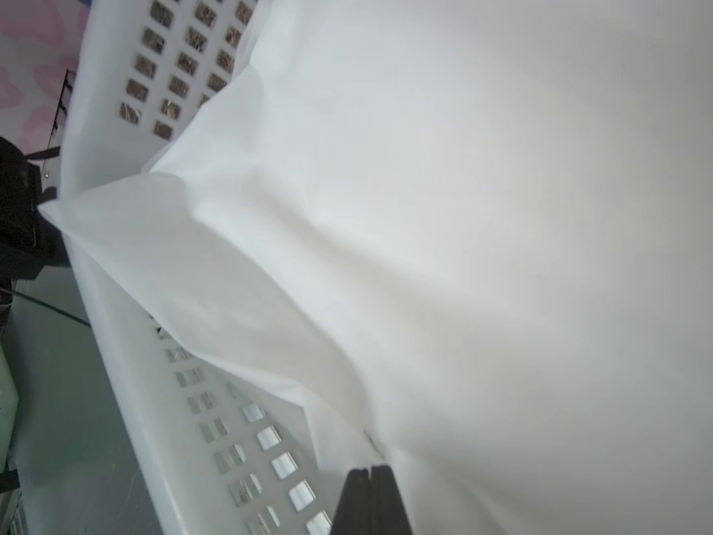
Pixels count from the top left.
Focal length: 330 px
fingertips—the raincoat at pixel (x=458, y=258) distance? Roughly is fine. 3in
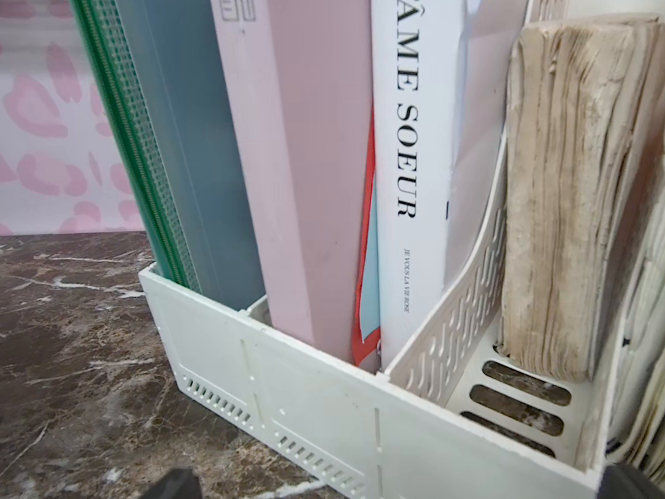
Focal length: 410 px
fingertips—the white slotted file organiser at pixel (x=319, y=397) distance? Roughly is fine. 4in
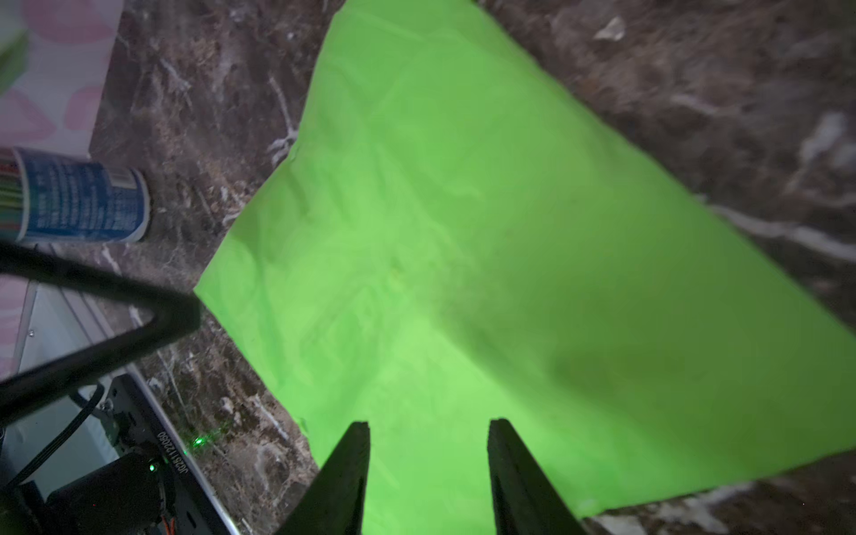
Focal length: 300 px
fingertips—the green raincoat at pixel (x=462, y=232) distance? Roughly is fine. 3in
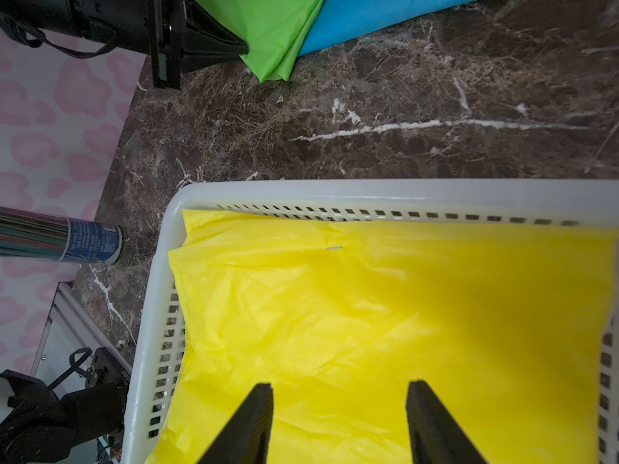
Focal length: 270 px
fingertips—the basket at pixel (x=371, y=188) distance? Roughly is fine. 4in
